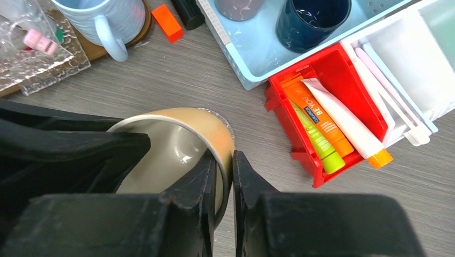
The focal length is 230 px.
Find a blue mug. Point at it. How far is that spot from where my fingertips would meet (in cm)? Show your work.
Where the fingertips would meet: at (223, 155), depth ≈ 14.9 cm
Blue mug: at (299, 32), depth ≈ 34.0 cm
Ahead = object depth - fingertip depth = 34.0 - 14.9 = 19.1 cm
Right of the fingertips ≈ 10.7 cm
Down from the fingertips ≈ -16.0 cm
Total distance = sqrt(ahead^2 + right^2 + down^2) = sqrt(19.1^2 + 10.7^2 + (-16.0)^2) = 27.1 cm
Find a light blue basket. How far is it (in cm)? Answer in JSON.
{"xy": [258, 56], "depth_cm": 39.5}
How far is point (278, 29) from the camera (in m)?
0.39
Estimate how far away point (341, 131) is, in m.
0.35
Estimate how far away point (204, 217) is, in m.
0.08
